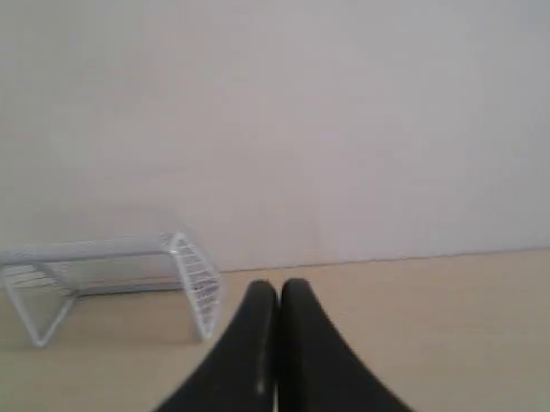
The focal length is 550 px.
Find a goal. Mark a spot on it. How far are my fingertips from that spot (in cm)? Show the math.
Where the fingertips would meet: at (281, 319), depth ~ 12.0 cm
Goal: at (112, 285), depth ~ 69.6 cm
Ahead = object depth - fingertip depth = 69.6 - 12.0 = 57.6 cm
Right of the fingertips ~ -21.3 cm
Down from the fingertips ~ 10.9 cm
Straight-line distance = sqrt(ahead**2 + right**2 + down**2) = sqrt(57.6**2 + (-21.3)**2 + 10.9**2) = 62.4 cm
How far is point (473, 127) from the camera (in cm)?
56.8
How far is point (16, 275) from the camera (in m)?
0.626
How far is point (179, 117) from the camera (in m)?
0.592
